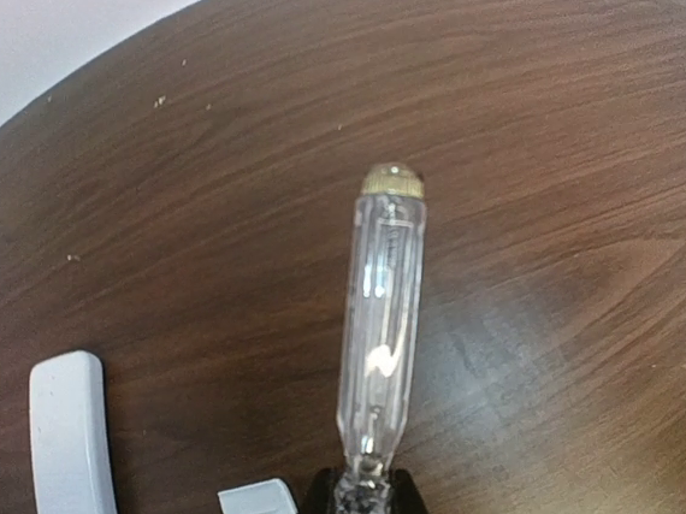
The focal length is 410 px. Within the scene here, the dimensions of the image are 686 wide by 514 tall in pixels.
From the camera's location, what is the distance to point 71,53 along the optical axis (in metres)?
0.378

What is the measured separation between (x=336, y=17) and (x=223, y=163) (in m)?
0.162

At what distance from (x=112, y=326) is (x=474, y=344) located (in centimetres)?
19.2

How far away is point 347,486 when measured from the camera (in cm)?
7.2

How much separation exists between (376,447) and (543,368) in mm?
110

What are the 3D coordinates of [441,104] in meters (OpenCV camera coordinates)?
(0.058, -0.092, 0.226)

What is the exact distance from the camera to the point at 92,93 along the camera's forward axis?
333mm

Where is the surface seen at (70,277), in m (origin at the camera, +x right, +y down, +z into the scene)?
(-0.181, 0.011, 0.228)

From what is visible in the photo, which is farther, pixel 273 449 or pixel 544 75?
pixel 544 75

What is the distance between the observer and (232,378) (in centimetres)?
17.7

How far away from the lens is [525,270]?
172 mm

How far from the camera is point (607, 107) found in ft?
0.668

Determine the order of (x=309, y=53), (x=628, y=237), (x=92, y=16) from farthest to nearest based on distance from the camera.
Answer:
(x=92, y=16)
(x=309, y=53)
(x=628, y=237)

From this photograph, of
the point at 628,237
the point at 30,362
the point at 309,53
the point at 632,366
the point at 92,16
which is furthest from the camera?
the point at 92,16

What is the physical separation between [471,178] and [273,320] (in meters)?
0.121

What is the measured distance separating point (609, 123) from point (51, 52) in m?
0.569

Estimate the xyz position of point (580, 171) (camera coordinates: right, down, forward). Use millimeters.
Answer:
(126, -47, 188)

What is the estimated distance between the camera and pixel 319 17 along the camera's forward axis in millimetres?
297

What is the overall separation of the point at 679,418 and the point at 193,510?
0.736 ft

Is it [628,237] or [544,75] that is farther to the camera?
[544,75]

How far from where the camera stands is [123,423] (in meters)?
0.177

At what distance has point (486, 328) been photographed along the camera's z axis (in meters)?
0.164
